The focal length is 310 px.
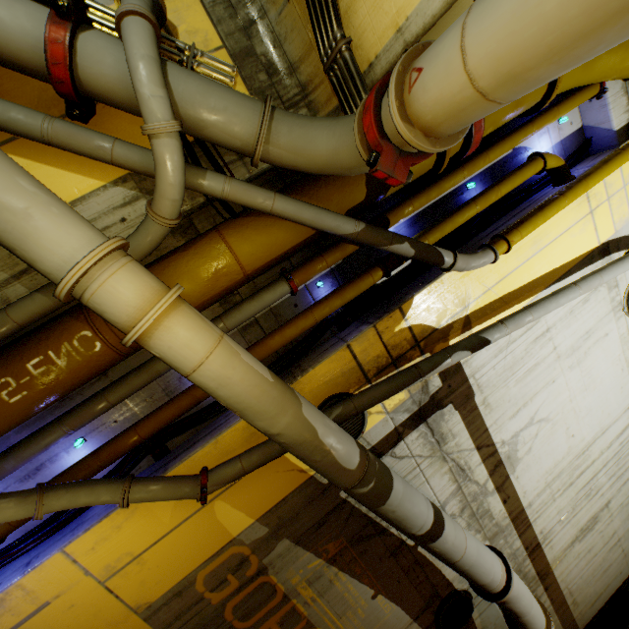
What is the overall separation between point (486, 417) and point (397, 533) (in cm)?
240

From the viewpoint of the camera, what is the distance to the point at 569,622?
7.09 metres

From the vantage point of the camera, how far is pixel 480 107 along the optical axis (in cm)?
169

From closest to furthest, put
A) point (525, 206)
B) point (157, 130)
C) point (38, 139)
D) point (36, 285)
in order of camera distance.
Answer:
point (157, 130), point (38, 139), point (36, 285), point (525, 206)

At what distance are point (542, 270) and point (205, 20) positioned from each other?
5.84 metres

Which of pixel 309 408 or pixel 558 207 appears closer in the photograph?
pixel 309 408

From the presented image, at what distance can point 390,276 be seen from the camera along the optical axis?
4891 millimetres

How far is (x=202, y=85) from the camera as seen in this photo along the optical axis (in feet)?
8.85

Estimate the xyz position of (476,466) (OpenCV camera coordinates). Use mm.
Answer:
(2797, 2627, 5441)

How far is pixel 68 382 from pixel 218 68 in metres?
3.59

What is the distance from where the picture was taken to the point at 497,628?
6.27 meters

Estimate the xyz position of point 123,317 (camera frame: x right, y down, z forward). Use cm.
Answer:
(-142, 3, 233)

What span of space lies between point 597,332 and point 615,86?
423cm

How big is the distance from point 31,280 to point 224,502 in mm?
3338

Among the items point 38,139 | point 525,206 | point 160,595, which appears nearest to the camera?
point 38,139

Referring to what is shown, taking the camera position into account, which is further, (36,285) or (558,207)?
(558,207)

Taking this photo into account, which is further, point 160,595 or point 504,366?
point 504,366

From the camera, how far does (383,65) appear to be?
2.65 meters

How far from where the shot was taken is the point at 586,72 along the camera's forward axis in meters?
4.70

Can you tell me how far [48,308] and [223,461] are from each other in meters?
2.56

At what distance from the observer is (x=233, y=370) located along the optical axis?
104 inches

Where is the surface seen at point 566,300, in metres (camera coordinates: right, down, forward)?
(3.84, -0.22, 4.79)

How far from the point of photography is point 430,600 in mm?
5539
